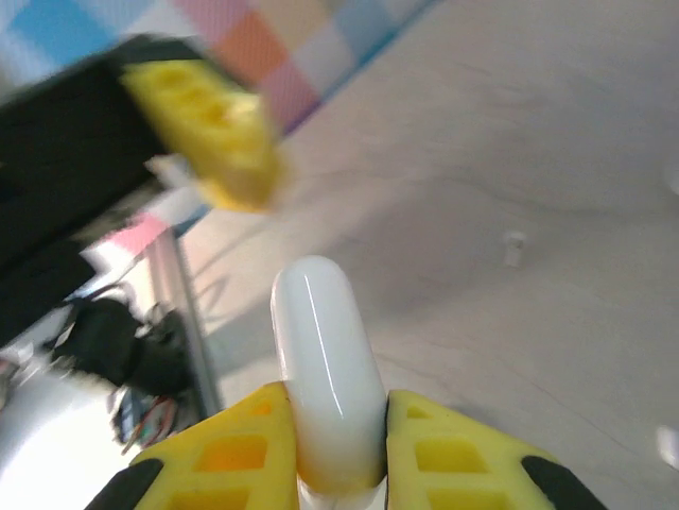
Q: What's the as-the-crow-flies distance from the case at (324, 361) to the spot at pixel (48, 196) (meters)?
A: Around 0.126 meters.
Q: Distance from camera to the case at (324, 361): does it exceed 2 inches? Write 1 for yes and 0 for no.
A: 1
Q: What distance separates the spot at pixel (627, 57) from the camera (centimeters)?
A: Estimated at 40.1 centimeters.
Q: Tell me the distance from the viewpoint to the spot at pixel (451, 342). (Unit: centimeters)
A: Estimated at 34.5 centimeters.
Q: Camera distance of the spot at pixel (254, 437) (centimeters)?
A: 7.0 centimeters, roughly.
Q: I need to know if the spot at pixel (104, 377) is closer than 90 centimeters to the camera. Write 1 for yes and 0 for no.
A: 1
